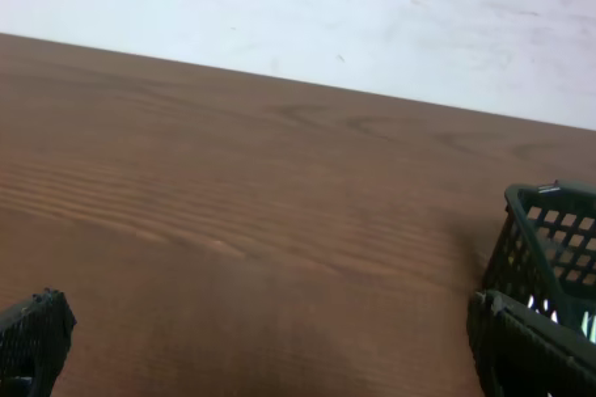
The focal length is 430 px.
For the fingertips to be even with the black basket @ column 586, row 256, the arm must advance 181 mm.
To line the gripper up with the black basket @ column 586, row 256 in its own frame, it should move 239 mm right and 127 mm down.
